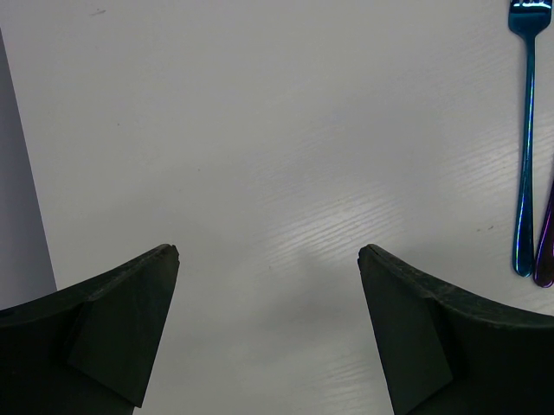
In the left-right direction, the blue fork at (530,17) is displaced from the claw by 7 inches right.
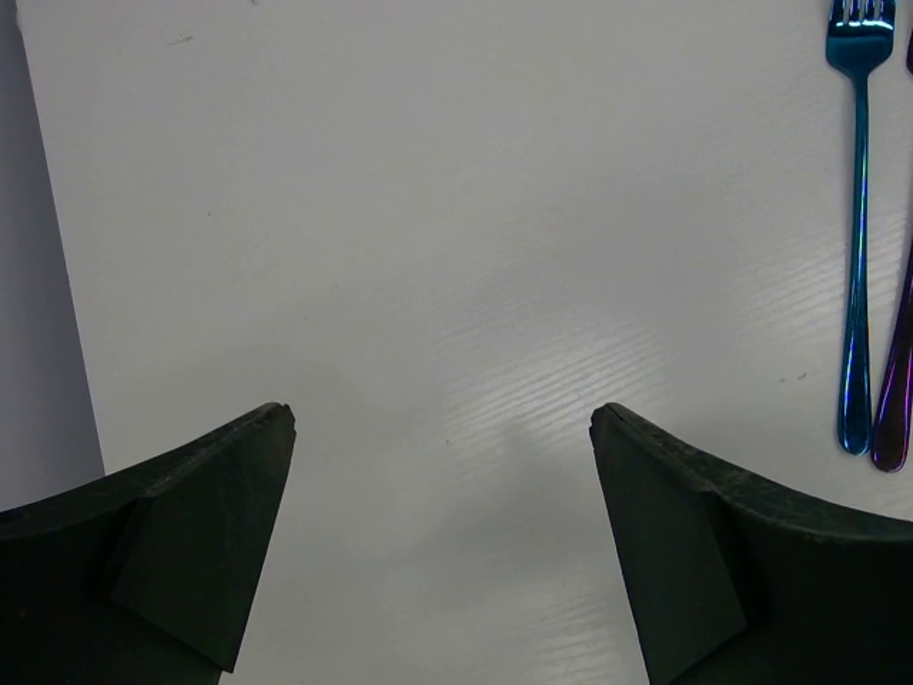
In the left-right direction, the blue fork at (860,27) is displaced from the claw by 7 inches right.
